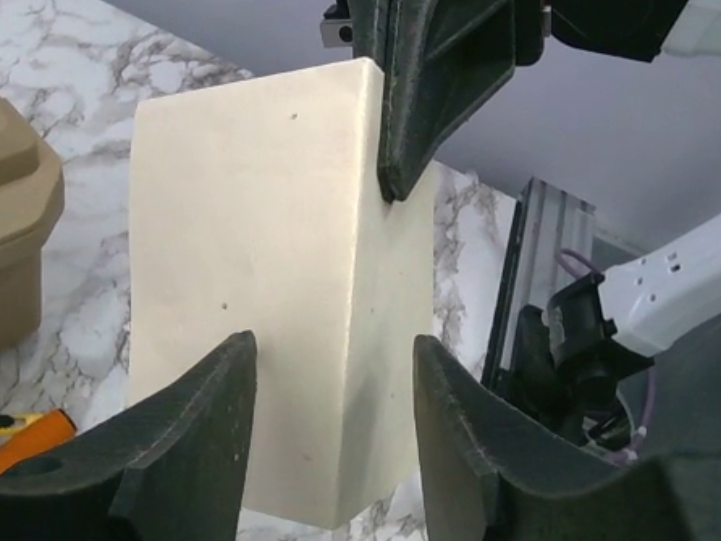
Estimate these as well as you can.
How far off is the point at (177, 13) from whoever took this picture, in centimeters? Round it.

around 78cm

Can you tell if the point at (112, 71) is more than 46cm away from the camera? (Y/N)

Y

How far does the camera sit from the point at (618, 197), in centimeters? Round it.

around 80cm

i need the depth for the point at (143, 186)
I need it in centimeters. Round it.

around 18cm

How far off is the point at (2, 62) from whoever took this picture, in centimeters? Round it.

around 65cm

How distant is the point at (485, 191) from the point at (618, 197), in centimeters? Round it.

around 17cm

